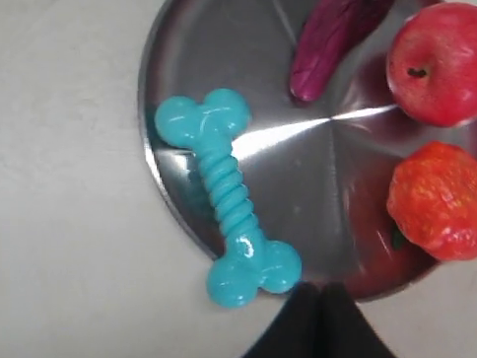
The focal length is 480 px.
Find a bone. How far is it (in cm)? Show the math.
Location: (227, 198)
Edge pixels: (199, 103), (258, 289)
Apparent size = sqrt((258 - 199)**2 + (289 - 103)**2) = 195 px
True size ~ 12.0 cm
Distance from the camera = focal length * true size / apparent size = 480 * 12.0 / 195 = 29.5 cm
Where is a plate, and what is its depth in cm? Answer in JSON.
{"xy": [319, 178], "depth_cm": 35.0}
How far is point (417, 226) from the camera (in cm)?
31.2
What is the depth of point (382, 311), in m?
0.357
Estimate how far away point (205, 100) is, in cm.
30.9
